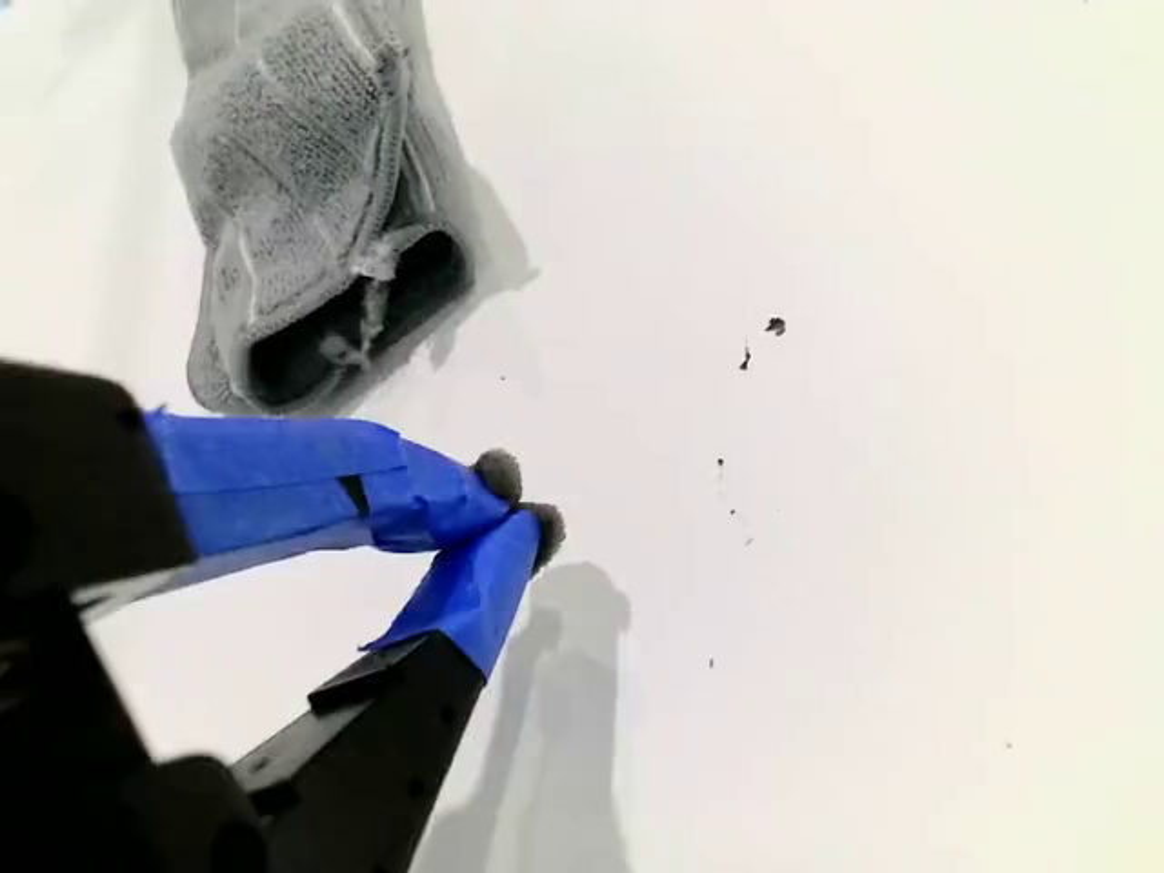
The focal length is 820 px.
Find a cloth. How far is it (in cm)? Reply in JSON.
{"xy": [321, 173], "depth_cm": 19.0}
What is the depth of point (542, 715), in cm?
15.2
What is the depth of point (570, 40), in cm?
21.6
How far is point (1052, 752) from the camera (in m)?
0.108
